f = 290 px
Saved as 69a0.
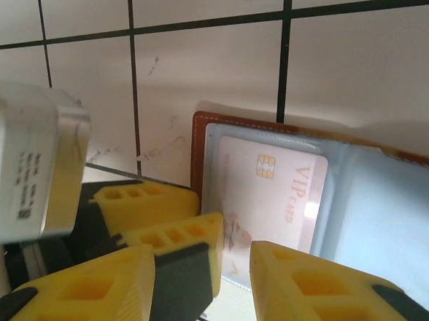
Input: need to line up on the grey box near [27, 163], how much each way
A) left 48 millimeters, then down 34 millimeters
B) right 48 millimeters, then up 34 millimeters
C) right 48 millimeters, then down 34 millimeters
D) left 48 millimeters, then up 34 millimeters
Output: D
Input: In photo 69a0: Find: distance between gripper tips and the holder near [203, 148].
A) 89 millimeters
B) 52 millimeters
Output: A
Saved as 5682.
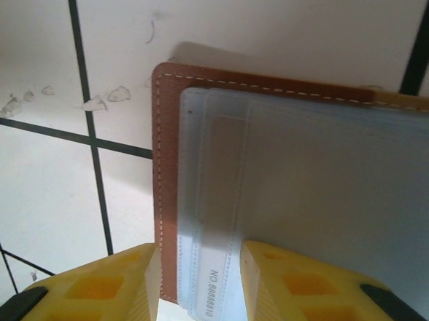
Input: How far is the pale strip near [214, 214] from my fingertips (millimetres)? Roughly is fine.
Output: 15 millimeters.
